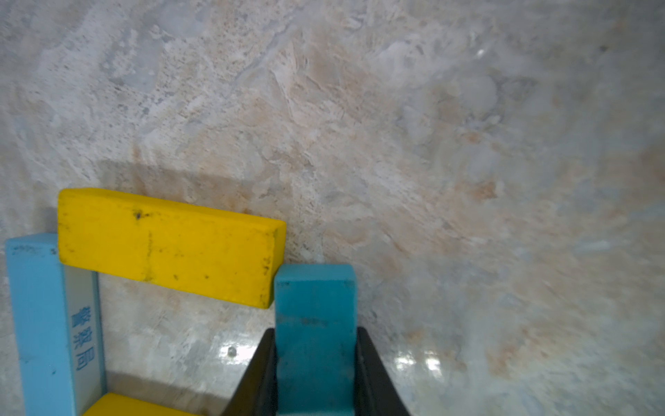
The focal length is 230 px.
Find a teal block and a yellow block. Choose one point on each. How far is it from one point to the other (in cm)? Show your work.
Teal block: pixel (314, 295), depth ≈ 7.9 cm
Yellow block: pixel (168, 245), depth ≈ 8.8 cm
Offset across the image ≈ 5.7 cm
Depth offset = 8.8 - 7.9 = 0.9 cm
Total distance = √(offset across the image² + depth offset²) = √(5.7² + 0.9²) = 5.8 cm
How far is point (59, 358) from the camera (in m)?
0.103
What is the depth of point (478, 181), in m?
0.086
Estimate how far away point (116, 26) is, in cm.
9.8
